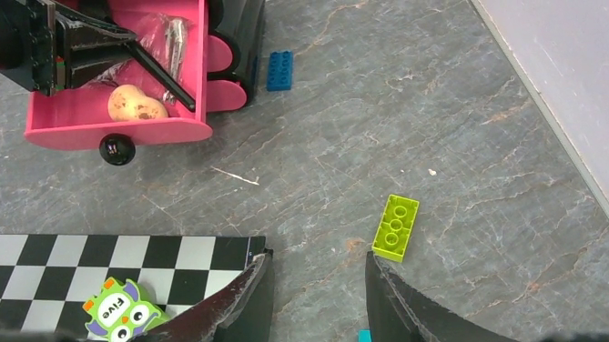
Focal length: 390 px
**Question:** To get the black knob @ 116,147 out of the picture by the shortest sideways route, do I slide it left or right?
[A] left
[B] right
**Answer:** [A]

**Question:** If the black knob @ 116,147 is dragged toward the lime brick @ 396,226, which side of the black knob @ 116,147 trails, right or left?
[A] right
[B] left
**Answer:** [B]

